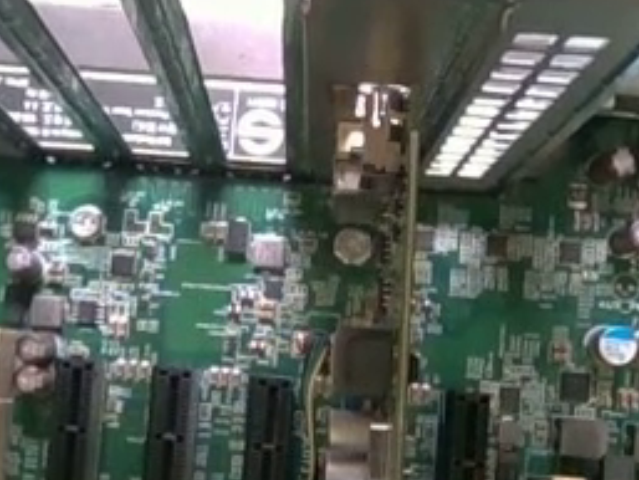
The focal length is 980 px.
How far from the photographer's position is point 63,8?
0.132 m

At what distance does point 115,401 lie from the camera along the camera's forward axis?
0.685 feet

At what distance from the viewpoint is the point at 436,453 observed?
208 mm

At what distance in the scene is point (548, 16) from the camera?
0.384ft

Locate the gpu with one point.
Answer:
(356,431)

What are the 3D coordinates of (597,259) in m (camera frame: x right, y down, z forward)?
(0.060, 0.005, 0.216)

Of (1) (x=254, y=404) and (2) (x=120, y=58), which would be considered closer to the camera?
(2) (x=120, y=58)

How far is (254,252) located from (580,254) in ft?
0.232

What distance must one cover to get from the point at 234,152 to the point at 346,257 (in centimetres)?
3.3

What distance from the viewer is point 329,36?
130 millimetres

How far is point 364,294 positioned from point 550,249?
4.2cm

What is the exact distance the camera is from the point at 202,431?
0.208 m

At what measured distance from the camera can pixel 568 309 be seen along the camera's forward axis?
215 mm

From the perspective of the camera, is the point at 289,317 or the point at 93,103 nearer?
the point at 93,103

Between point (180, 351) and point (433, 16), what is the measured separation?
113mm

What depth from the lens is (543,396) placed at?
0.694 feet

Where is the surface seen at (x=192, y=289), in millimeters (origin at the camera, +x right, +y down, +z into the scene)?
(-28, 11, 213)

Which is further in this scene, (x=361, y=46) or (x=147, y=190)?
(x=147, y=190)
